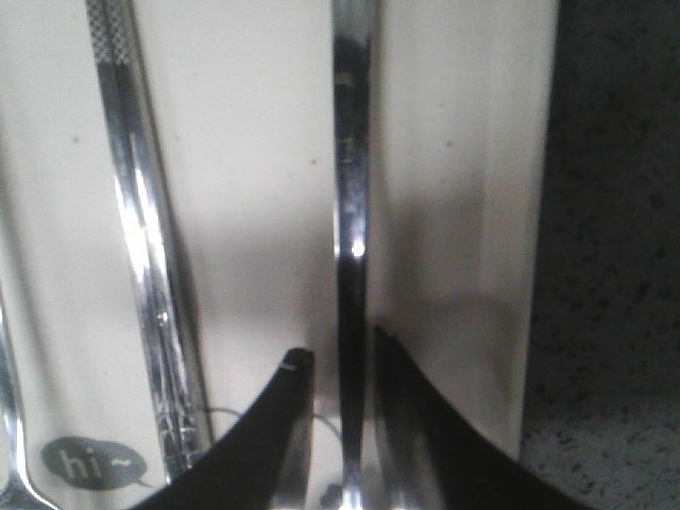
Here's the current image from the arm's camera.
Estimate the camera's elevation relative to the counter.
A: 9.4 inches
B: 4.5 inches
B
